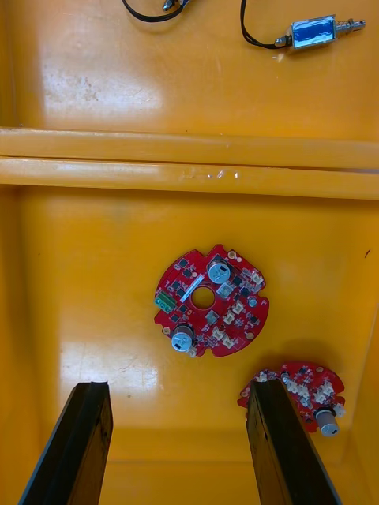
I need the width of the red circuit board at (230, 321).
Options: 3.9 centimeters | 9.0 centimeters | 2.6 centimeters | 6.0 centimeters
9.0 centimeters
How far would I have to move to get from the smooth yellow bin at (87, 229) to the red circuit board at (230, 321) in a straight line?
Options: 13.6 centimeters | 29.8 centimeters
13.6 centimeters
